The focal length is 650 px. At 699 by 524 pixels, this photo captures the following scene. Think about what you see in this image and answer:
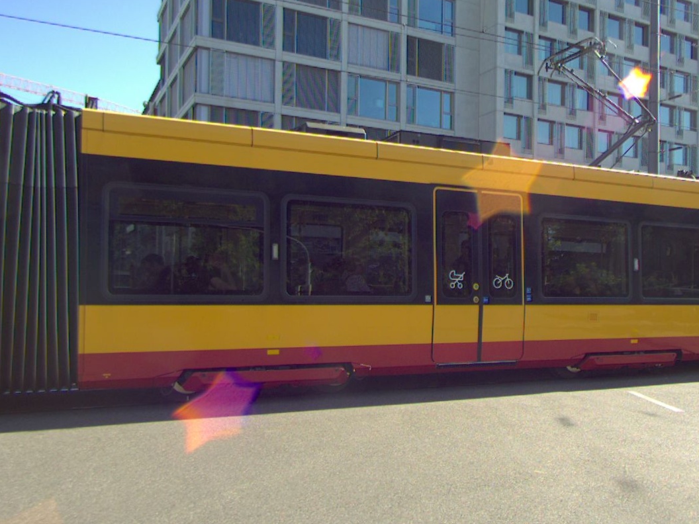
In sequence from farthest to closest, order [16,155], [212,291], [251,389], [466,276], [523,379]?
[523,379], [466,276], [251,389], [212,291], [16,155]

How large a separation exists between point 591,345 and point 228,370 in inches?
222

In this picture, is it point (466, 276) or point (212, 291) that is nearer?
point (212, 291)

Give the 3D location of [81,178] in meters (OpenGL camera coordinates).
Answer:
(-2.90, 0.87, -7.34)

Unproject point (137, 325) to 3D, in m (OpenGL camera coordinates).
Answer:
(-2.37, -0.69, -7.47)

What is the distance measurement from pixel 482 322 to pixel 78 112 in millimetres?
5713

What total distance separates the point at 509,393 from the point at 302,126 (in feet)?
14.3

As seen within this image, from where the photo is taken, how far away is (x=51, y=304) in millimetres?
7158

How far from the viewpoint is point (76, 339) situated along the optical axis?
7262 mm

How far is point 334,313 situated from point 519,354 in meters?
3.02

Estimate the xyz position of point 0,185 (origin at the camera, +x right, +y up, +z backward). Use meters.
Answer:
(-3.63, 0.76, -7.09)

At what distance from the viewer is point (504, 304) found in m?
9.33

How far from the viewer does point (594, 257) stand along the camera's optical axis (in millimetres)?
9974

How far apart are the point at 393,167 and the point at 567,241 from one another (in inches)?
187

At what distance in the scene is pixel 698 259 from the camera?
11093mm

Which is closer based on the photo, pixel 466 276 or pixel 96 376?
pixel 96 376

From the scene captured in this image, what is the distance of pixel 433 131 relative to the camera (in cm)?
950

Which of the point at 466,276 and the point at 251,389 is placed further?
the point at 466,276

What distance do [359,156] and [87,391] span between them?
4.29 metres

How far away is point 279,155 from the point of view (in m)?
8.17

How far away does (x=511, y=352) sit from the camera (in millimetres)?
9385

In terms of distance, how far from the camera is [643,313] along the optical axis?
34.0ft

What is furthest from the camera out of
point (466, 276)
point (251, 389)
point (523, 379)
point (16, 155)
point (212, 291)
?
point (523, 379)
